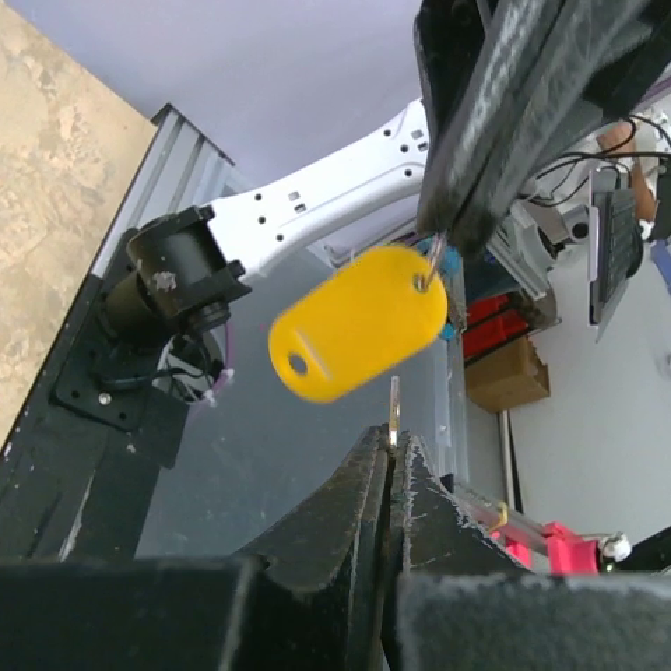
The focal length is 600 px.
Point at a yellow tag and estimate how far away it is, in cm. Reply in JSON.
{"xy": [365, 320], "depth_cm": 11.5}
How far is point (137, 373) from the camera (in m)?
0.51
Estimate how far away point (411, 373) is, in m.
0.90
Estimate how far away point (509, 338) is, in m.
2.92
